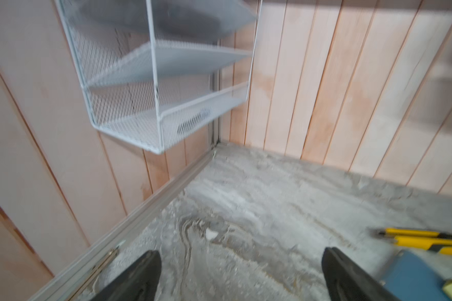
left or right of the jaws: the yellow-and-black utility knife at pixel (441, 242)

Right

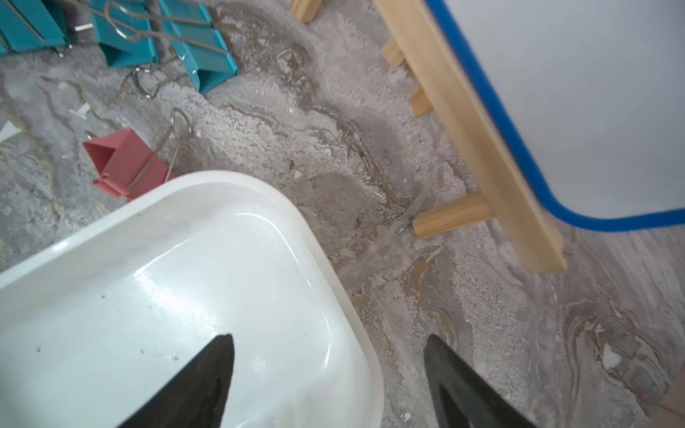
left or right of the jaws: the pink binder clip

Left

